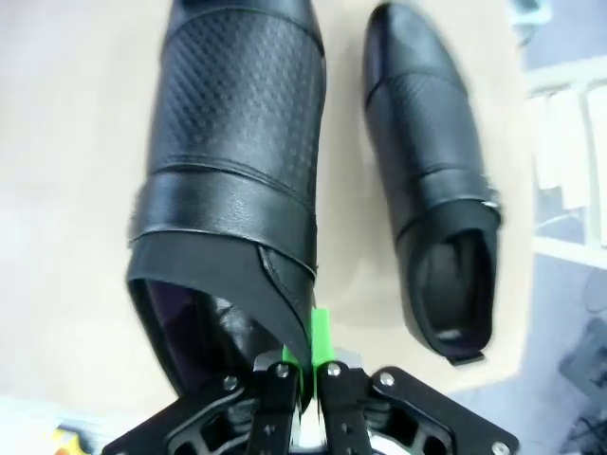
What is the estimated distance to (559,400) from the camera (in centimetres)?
138.8

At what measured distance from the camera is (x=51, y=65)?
25.1cm

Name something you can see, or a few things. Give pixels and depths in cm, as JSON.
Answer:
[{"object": "loafer", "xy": [237, 143], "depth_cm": 10.5}]

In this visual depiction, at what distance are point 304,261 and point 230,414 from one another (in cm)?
5.5

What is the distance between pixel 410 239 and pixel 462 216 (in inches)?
1.40

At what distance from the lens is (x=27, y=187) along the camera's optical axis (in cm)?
28.9

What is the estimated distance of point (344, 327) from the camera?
0.316 m

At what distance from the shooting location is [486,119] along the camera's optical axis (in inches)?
10.09

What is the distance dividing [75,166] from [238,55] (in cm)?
26.4

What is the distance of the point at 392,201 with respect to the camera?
0.730 feet

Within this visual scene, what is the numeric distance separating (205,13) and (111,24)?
0.711 ft

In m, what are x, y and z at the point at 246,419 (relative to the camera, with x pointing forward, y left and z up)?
(0.095, 0.018, -0.058)

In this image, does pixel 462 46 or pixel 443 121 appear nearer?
pixel 443 121

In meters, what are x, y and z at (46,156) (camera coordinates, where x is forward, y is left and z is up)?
(0.279, 0.266, 0.080)

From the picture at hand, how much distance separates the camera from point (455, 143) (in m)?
0.201

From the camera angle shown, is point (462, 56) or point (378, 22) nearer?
point (378, 22)

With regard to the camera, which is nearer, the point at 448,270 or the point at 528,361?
the point at 448,270

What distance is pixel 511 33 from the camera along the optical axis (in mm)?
231
